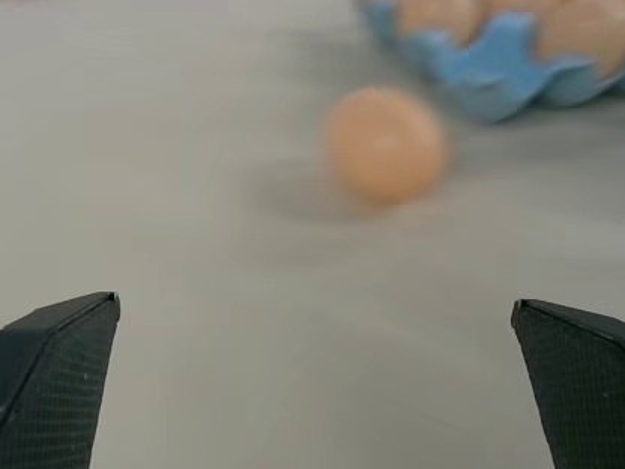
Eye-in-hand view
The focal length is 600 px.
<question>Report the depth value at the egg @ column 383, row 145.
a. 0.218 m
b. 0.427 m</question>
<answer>a</answer>
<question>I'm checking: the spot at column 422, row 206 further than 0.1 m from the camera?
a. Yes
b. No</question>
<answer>a</answer>
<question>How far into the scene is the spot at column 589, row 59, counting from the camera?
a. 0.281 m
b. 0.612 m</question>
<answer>a</answer>
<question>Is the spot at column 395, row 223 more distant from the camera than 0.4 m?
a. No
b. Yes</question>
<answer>a</answer>
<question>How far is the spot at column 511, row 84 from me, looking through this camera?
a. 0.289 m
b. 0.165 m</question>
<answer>a</answer>
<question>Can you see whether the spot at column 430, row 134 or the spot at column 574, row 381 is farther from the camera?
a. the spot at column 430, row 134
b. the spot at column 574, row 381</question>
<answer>a</answer>
